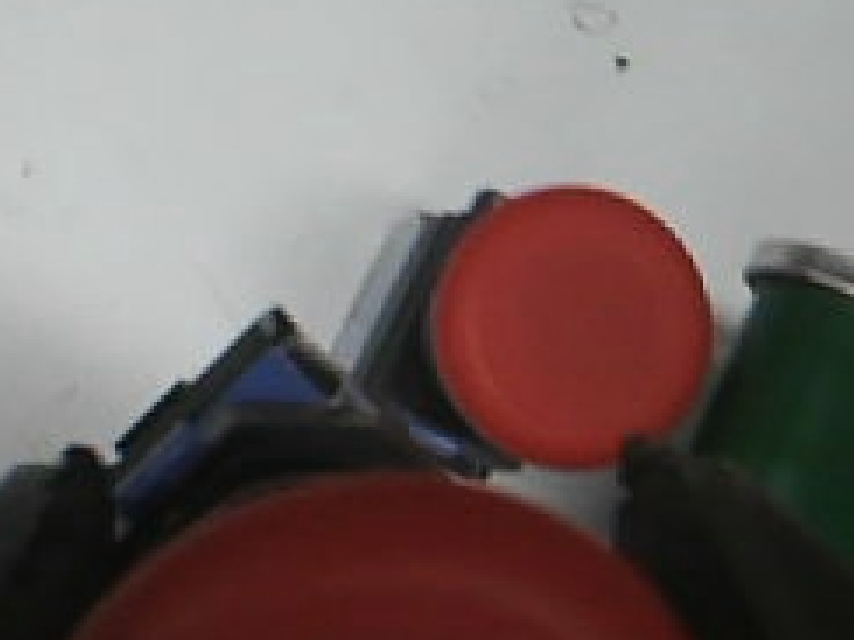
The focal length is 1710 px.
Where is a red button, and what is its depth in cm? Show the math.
Location: (568, 306)
Endpoints: (446, 390), (690, 260)
Apparent size = √((690 − 446)² + (390 − 260)²) = 276 px
Physical size ≈ 3.8 cm
Distance = focal length × physical size / apparent size = 1710 × 3.8 / 276 = 23.5 cm
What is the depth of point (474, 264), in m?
0.223
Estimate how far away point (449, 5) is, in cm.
30.6
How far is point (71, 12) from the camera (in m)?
0.290
